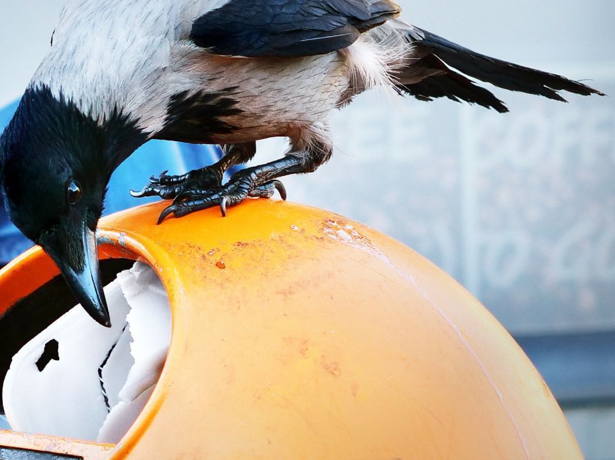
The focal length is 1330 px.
### For the litter inside bin near <93, 365> and the orange trash bin near <253, 422>, which is farther from the camera?
litter inside bin

### What is the depth value of the hooded crow (inches)?
32.5

### What's the distance to pixel <78, 338> from the camera position (inches)?
28.7

### does pixel <105, 36> sit further than 72 inches away from the lens
Answer yes or no.
No

### Is the separation between pixel <123, 128> and the camera under 41 inches? Answer yes or no.
Yes

### Could you estimate how far pixel <61, 143> is from the camera (inches)?
29.1

